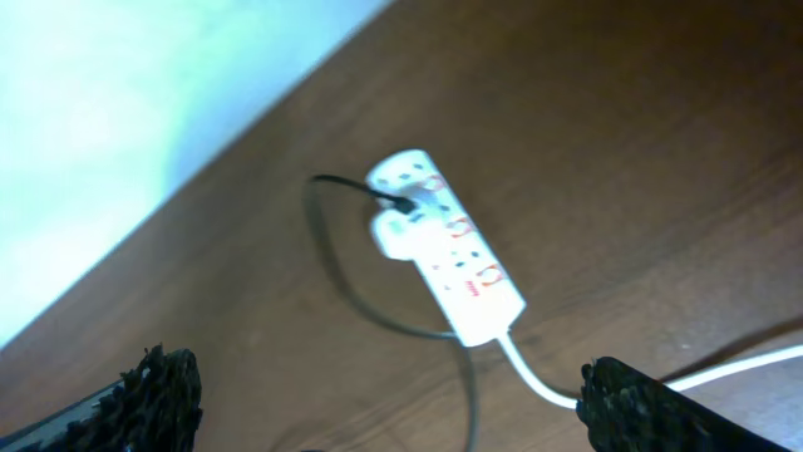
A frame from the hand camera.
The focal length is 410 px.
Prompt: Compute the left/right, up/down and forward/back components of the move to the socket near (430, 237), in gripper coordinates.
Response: right: 3.0 cm, then down: 10.2 cm, then forward: 27.7 cm

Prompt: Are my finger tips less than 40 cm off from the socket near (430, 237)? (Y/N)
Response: Y

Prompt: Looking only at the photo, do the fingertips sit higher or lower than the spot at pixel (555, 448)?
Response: higher

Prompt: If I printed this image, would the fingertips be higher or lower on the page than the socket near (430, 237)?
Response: lower

